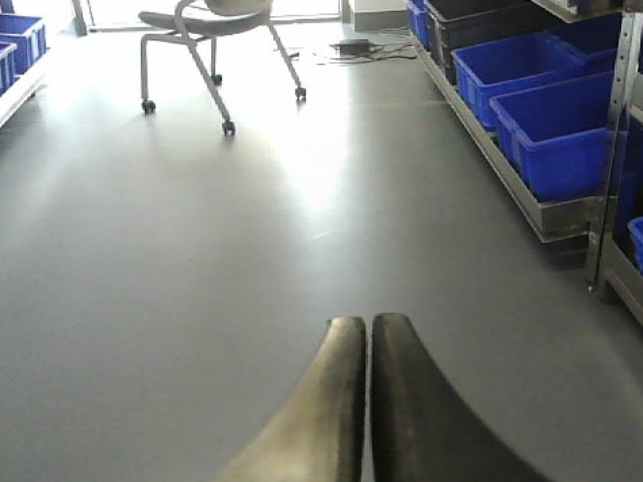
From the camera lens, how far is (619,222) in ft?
4.891

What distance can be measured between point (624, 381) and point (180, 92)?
8.017 feet

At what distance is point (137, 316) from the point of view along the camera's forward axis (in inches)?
68.54

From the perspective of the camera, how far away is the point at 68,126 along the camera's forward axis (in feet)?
9.606

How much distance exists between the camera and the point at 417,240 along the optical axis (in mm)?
1926

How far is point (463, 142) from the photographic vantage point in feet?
8.098

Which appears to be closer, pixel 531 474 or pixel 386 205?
pixel 531 474

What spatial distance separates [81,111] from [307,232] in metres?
1.565

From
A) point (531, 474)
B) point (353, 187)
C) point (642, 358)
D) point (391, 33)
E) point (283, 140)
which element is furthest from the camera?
point (391, 33)

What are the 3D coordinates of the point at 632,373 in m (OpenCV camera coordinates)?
(0.654, 0.277, 1.400)

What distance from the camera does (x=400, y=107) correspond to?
2.836 meters

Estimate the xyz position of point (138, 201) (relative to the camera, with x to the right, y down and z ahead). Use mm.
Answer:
(-606, -135, 2284)

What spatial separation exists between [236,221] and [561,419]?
116.2 cm

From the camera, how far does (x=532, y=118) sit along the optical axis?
6.075 ft

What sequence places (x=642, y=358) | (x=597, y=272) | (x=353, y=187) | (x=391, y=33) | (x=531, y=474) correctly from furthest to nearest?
(x=391, y=33), (x=353, y=187), (x=597, y=272), (x=642, y=358), (x=531, y=474)

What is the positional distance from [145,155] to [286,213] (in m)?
0.774

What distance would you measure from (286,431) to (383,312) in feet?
5.227

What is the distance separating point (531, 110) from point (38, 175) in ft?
5.750

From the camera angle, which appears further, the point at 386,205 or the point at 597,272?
the point at 386,205

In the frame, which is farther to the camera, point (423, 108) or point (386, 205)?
point (423, 108)

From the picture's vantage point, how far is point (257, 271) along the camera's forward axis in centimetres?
186.4

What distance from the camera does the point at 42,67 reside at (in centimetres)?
304.5

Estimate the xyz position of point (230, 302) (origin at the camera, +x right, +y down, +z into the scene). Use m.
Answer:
(-0.230, 0.157, 1.753)
